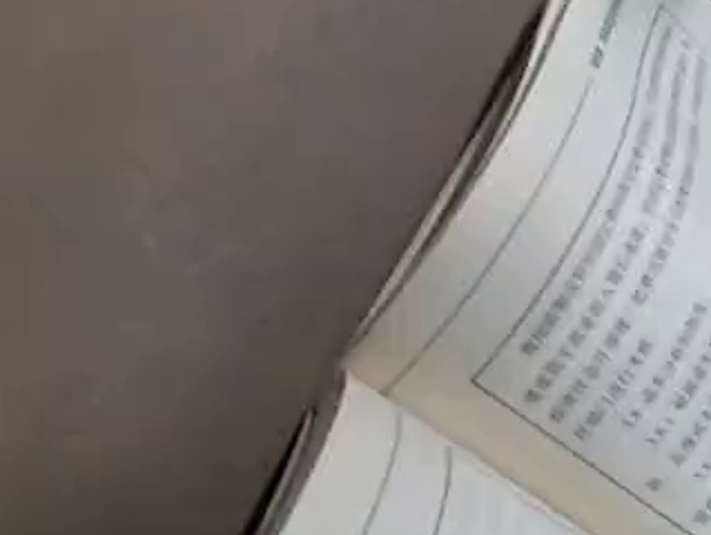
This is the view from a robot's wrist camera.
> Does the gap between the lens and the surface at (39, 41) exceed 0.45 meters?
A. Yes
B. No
B.
